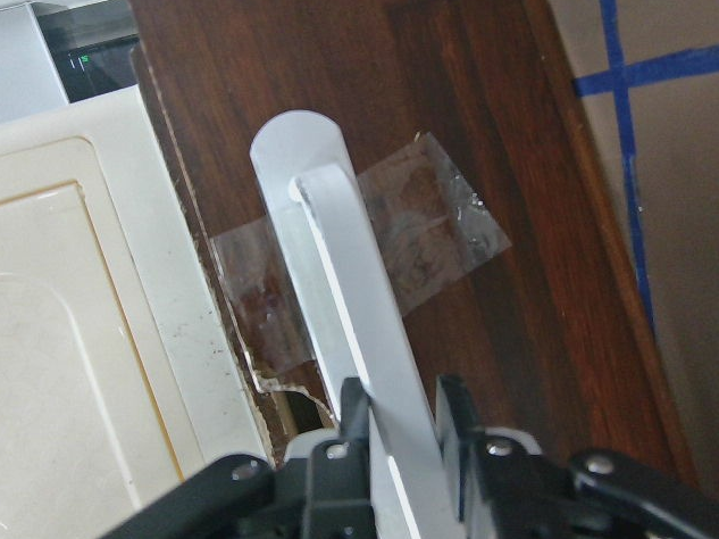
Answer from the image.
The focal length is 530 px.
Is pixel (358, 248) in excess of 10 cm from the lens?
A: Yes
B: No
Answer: A
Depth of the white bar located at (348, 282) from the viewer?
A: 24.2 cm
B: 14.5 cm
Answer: B
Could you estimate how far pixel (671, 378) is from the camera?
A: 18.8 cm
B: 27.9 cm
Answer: B
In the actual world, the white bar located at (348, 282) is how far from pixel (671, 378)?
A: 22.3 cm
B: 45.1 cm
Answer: A
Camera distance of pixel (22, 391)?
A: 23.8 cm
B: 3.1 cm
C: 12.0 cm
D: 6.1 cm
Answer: A
